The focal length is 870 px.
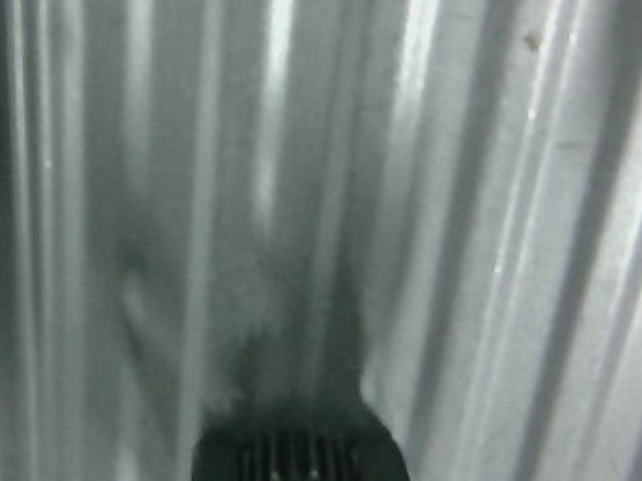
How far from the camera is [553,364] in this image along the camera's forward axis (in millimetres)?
153

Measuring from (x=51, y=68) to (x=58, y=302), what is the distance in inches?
1.60

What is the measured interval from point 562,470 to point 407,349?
39mm

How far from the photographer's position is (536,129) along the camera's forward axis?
0.133 meters

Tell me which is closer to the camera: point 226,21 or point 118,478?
point 226,21

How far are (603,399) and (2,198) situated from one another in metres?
0.107

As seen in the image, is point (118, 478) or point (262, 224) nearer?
point (262, 224)

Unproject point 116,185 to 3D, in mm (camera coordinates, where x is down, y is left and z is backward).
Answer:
(-9, 32, -134)

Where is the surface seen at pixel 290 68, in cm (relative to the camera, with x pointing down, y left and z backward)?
(-2.5, 0.4, -12.7)

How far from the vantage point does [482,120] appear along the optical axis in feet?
0.433

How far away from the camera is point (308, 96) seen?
0.129m

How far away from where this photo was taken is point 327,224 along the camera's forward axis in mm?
139

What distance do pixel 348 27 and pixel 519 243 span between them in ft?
0.148

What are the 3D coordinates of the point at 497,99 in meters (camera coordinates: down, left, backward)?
(-0.021, -0.026, -0.131)

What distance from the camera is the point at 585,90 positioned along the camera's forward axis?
0.429ft

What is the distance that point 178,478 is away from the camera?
161mm

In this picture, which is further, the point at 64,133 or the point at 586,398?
the point at 586,398

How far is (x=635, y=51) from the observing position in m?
0.128

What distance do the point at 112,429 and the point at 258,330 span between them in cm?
3.4

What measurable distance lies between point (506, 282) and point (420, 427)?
0.032m

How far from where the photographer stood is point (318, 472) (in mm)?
147
